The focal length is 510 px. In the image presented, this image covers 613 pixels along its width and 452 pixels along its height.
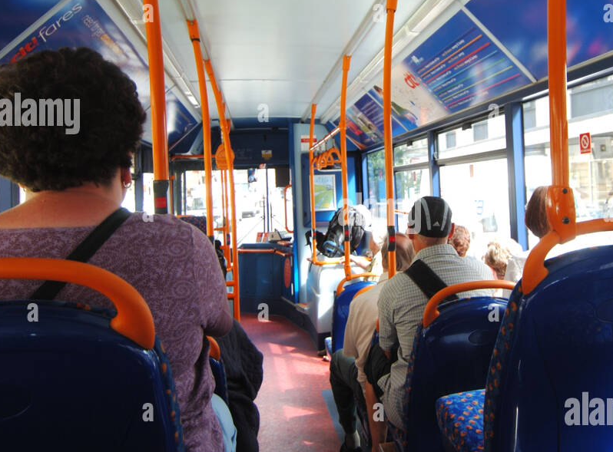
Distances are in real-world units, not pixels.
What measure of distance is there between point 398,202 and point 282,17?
3903mm

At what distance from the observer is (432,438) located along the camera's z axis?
6.22ft

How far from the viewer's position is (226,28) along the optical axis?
431cm

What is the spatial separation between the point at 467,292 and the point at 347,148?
7192mm

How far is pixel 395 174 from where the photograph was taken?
299 inches

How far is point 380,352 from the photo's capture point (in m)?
2.39

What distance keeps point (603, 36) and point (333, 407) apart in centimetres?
319

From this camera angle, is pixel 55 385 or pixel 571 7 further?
pixel 571 7

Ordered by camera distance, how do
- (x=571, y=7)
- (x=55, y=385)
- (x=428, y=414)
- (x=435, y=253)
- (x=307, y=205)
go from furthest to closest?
(x=307, y=205)
(x=571, y=7)
(x=435, y=253)
(x=428, y=414)
(x=55, y=385)

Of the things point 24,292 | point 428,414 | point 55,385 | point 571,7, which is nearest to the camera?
point 55,385

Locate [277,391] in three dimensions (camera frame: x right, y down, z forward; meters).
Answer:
(-0.23, 1.43, 4.43)

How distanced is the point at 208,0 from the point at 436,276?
8.74 ft

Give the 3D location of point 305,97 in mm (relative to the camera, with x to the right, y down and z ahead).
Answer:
(19, -1729, 7049)

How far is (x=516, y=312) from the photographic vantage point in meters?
1.12

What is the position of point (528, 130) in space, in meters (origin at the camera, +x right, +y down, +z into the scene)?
(1.85, -0.80, 4.09)

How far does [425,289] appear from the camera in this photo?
2.09 meters

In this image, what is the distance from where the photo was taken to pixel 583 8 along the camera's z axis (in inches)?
106

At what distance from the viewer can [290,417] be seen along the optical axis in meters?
3.82

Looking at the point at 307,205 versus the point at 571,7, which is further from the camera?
the point at 307,205

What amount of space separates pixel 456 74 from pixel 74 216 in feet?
12.8

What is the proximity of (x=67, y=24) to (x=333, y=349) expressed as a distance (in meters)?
2.65

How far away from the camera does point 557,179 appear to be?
125cm

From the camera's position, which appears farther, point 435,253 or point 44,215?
point 435,253
